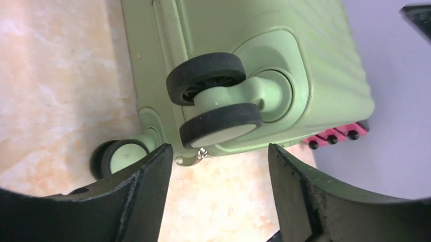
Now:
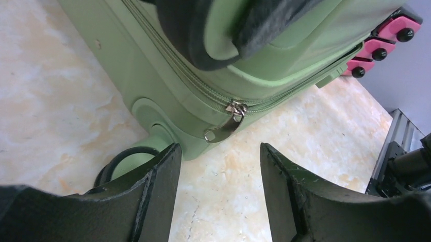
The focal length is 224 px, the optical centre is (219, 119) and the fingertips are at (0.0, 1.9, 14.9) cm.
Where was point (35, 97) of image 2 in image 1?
[81, 74]
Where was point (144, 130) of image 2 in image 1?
[140, 127]
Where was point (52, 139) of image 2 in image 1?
[81, 109]
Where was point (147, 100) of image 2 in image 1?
[154, 111]
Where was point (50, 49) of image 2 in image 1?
[102, 40]
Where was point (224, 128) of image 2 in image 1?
[190, 158]
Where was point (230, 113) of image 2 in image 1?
[197, 153]
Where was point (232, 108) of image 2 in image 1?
[198, 151]
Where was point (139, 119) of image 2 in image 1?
[141, 119]
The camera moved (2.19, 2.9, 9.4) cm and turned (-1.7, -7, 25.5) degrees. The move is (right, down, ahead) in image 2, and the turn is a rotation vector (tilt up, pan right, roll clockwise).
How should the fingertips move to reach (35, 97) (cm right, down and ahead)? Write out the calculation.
Same point in image 1: (81, 74)
Lens distortion: small
Corrected for the turn = (81, 74) rotated by (1.7, 7, -25.5) degrees = (109, 125)
Shift in x = 109 - 35 = 74 px
Pixels from centre = 109 - 219 = -110 px
Depth = (focal length * move right - pixels from centre * move ahead) / shift = (224 * 2.19 - (-110) * 9.4) / 74 = (490.56 - (-1034)) / 74 = 1524.56 / 74 = 20.6 cm
Right of the camera ≈ -17.3 cm
Down from the camera ≈ -2.1 cm
Offset = (right, down, depth) - fingertips = (-17.3, -2.1, 20.6) - (0.0, 1.9, 14.9) = (-17.3, -4.0, 5.7) cm
Between the fingers? no
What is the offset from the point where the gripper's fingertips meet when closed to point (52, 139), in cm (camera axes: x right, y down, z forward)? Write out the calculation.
Same point in image 1: (81, 109)
Lens distortion: small
Corrected for the turn = (81, 109) rotated by (1.7, 7, -25.5) degrees = (123, 154)
Shift in x = 123 - 52 = 71 px
Pixels from centre = 123 - 219 = -96 px
Depth = (focal length * move right - pixels from centre * move ahead) / shift = (224 * 2.19 - (-96) * 9.4) / 71 = (490.56 - (-902.4)) / 71 = 1392.96 / 71 = 19.6 cm
Right of the camera ≈ -14.8 cm
Down from the camera ≈ 1.7 cm
Offset = (right, down, depth) - fingertips = (-14.8, 1.7, 19.6) - (0.0, 1.9, 14.9) = (-14.8, -0.2, 4.7) cm
Between the fingers? no
